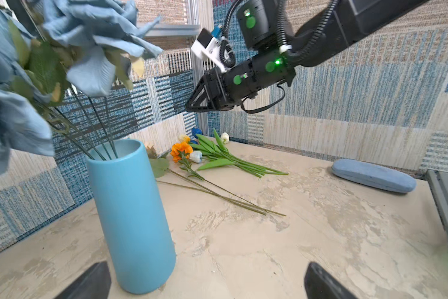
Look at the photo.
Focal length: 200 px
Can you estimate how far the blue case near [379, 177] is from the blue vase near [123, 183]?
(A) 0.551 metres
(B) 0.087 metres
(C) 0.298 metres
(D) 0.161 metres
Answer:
A
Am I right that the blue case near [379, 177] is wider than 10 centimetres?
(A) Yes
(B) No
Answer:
B
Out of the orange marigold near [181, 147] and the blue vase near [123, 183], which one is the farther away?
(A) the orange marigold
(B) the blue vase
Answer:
A
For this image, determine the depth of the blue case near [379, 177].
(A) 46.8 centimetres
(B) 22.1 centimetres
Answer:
A
